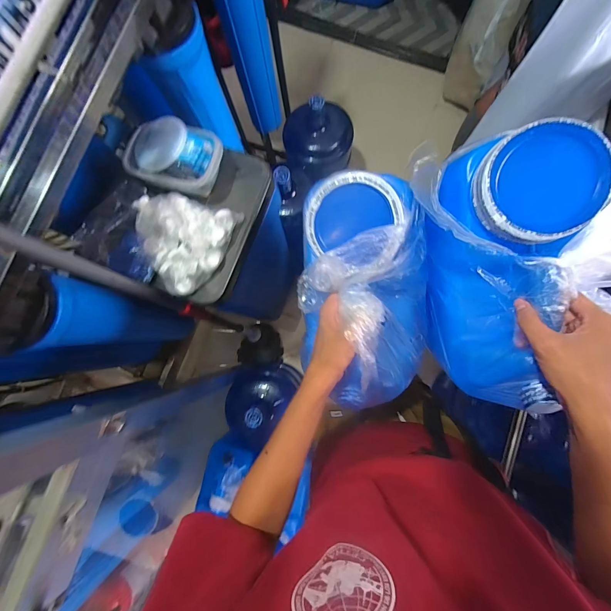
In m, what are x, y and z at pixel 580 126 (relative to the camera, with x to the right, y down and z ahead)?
(0.271, -0.176, 0.298)

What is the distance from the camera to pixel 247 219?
0.61 m

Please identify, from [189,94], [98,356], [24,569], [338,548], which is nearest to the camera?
[338,548]

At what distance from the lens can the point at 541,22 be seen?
62.9 cm

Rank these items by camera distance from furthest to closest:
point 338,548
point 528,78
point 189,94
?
1. point 528,78
2. point 189,94
3. point 338,548

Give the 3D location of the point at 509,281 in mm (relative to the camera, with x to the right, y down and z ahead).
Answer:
(233, -27, 345)

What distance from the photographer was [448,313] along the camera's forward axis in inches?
16.66

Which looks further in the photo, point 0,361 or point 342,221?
point 0,361

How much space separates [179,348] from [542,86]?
1.41 meters

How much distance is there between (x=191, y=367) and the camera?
1336mm

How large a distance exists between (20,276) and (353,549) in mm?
483

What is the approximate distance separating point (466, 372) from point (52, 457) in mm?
498

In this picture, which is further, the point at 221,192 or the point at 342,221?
the point at 221,192

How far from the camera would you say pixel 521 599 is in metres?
0.21

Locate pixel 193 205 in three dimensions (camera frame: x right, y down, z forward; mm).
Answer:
(-217, -193, 586)

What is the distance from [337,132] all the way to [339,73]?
79.0 cm

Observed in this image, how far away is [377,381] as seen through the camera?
15.42 inches

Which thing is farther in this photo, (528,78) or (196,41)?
(528,78)

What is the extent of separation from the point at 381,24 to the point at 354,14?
0.15m

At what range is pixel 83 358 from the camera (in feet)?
4.00

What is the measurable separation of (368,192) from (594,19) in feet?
2.13

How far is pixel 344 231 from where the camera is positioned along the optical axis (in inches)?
14.70

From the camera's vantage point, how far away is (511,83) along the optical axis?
2.380ft
